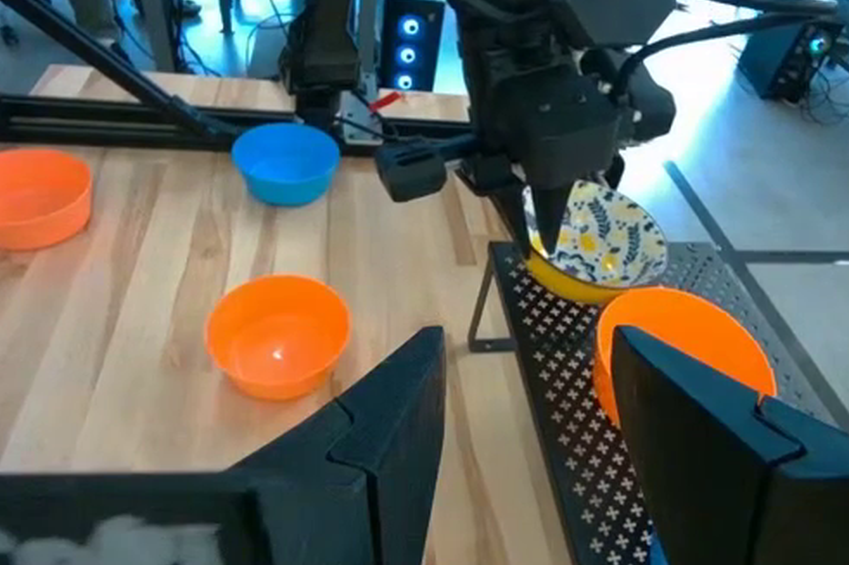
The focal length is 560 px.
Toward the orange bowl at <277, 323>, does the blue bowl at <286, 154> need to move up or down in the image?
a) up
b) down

b)

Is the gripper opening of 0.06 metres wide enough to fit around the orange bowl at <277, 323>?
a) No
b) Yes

a)

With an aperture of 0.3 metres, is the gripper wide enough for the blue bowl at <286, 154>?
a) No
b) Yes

b)

